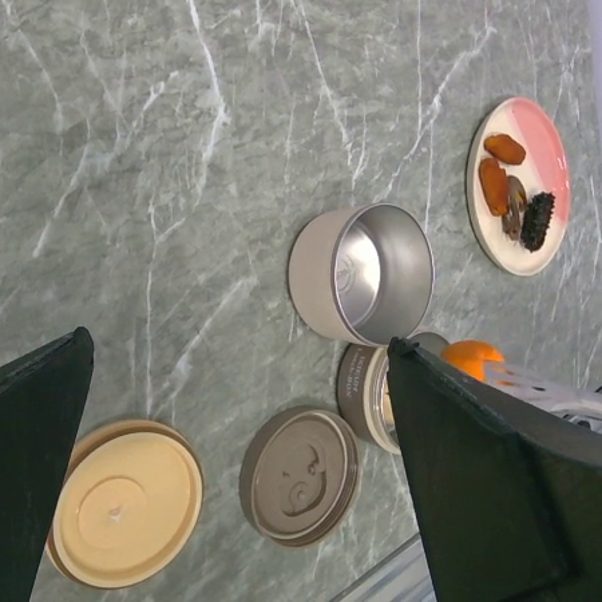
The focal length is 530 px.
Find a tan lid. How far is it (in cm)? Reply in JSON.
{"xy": [129, 507], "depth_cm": 35.7}
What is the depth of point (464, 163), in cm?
57.5
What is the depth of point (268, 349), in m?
0.433
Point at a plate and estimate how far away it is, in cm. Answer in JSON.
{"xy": [521, 119], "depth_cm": 62.0}
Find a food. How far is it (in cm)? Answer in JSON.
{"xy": [499, 146], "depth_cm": 57.9}
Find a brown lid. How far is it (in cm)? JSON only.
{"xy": [301, 464], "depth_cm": 45.0}
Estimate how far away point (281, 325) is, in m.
0.441
